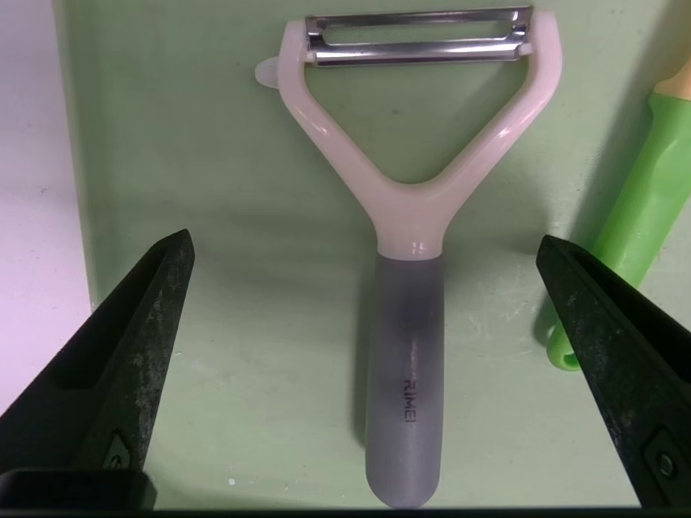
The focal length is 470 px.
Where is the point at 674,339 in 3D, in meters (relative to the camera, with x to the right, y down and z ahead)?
(0.060, 0.015, 0.086)

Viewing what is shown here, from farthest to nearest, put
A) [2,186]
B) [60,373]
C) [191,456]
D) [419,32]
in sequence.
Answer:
[191,456], [2,186], [419,32], [60,373]

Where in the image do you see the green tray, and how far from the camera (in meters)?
(214,144), 0.125 meters

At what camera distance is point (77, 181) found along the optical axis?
0.433 feet

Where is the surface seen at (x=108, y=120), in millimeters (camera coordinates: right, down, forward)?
(-65, -38, 123)

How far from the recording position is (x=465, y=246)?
132 millimetres

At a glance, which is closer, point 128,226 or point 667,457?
point 667,457

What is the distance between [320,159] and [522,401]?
10.0 centimetres

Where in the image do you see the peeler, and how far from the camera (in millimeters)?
(406,302), 123 millimeters

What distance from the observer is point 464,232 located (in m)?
0.131

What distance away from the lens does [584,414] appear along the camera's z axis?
0.498 ft

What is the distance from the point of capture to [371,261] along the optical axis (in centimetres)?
13.5

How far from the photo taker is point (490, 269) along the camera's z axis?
5.30 inches

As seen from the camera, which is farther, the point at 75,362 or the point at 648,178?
the point at 648,178

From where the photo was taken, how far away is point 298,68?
0.111m

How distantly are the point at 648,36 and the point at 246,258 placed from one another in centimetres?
11.6

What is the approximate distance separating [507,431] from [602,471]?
0.123 ft

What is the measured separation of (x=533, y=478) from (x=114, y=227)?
162 millimetres

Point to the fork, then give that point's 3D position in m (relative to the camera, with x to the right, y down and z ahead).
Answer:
(666, 165), at (0.074, -0.022, 0.109)

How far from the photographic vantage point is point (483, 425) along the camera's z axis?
6.12 inches
